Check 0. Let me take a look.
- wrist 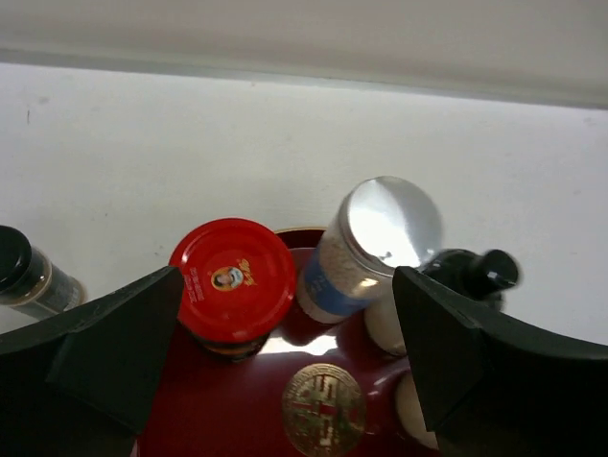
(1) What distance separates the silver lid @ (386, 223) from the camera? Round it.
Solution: 8 inches.
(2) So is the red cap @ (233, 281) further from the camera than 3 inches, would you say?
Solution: Yes.
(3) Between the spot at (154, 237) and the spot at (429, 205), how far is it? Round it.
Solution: 9 inches.
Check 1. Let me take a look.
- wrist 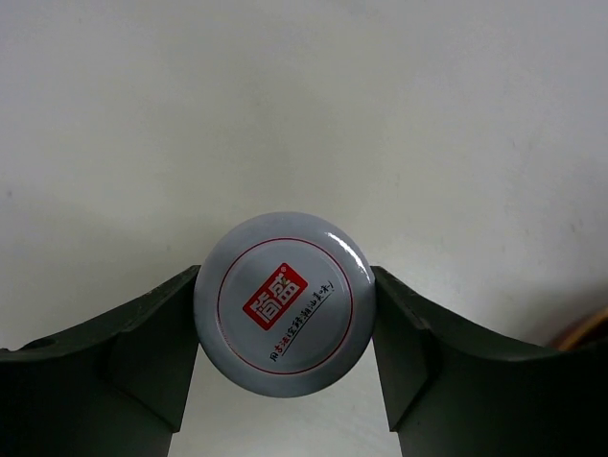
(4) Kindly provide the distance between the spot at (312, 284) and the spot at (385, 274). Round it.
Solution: 1 inch.
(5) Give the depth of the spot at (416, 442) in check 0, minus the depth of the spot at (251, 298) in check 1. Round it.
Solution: 7 inches.
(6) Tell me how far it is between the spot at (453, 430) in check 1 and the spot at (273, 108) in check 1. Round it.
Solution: 8 inches.
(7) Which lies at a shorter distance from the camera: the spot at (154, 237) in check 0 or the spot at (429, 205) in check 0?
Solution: The spot at (429, 205) in check 0.
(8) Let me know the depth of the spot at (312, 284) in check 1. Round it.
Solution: 5 inches.
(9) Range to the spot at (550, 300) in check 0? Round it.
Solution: 15 inches.
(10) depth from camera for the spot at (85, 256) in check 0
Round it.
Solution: 12 inches.
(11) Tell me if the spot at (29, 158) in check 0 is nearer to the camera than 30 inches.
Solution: Yes.
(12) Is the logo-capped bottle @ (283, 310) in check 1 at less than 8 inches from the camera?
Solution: Yes.
